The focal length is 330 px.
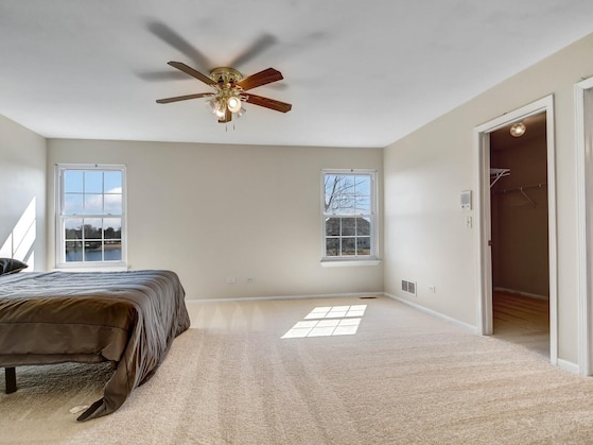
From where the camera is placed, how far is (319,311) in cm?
450

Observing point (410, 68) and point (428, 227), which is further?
point (428, 227)

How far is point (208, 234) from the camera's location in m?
5.08

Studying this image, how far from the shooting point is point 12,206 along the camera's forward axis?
3.89 metres

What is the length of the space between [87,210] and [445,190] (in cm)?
497

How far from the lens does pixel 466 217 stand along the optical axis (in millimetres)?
3721

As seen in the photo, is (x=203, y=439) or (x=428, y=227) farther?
(x=428, y=227)

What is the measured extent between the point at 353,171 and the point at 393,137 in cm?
85

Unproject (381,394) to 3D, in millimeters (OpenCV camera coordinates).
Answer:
(559, 1141, 2234)

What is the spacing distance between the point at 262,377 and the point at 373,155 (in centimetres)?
423

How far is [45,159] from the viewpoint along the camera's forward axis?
4647 millimetres

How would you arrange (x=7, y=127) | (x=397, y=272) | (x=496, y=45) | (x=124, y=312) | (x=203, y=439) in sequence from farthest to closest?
1. (x=397, y=272)
2. (x=7, y=127)
3. (x=496, y=45)
4. (x=124, y=312)
5. (x=203, y=439)

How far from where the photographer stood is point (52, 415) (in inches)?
76.1

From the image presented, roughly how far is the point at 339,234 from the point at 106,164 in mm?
3782

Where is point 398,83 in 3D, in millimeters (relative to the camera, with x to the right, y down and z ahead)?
(946, -1299, 3153)

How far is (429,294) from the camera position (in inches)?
173

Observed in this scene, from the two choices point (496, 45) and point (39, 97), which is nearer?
point (496, 45)

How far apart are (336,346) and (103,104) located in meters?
3.45

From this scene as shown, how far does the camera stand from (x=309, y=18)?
2.12 m

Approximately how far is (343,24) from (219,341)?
9.55 ft

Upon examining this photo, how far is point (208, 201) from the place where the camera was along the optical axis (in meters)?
5.09

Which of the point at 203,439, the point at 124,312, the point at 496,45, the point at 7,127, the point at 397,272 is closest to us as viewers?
the point at 203,439

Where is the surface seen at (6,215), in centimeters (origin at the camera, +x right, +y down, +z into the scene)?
(-344, -9, 379)
